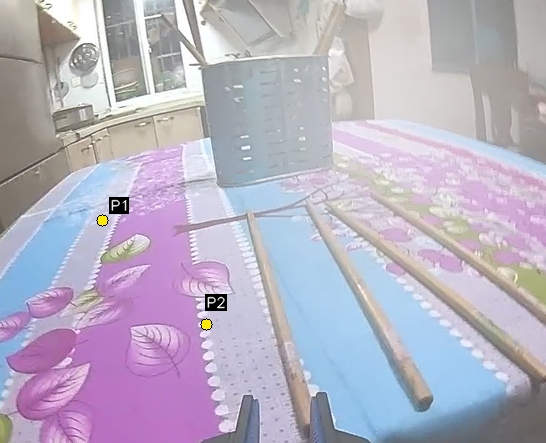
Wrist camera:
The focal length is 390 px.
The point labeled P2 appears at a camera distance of 19.8 centimetres.
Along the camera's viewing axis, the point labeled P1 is 40.0 centimetres out.
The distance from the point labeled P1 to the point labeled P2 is 26.0 centimetres.
